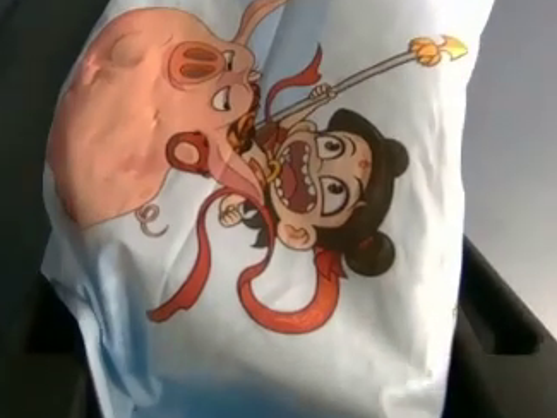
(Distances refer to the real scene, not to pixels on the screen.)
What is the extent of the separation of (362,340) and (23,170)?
0.193 metres

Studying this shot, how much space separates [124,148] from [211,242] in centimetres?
2.0

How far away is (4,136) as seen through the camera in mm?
227

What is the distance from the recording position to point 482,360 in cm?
8.2

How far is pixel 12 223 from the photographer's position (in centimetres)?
21.8

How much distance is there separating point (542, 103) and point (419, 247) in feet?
0.597

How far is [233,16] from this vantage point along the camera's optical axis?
9.1 cm

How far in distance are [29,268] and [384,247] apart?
17.7cm

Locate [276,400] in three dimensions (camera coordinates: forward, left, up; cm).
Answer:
(7.3, 0.0, -2.5)

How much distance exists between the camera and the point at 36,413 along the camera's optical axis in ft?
0.226

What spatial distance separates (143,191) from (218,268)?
0.052 ft

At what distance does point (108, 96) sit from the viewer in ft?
0.277

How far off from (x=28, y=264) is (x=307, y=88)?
0.170m

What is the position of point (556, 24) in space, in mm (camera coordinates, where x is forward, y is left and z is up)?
(247, -114, 76)

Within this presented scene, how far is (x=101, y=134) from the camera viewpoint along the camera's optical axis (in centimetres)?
8.2

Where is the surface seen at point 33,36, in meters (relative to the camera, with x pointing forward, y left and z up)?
(0.242, 0.110, 0.077)

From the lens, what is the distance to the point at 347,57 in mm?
86

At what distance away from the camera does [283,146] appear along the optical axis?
3.24 inches
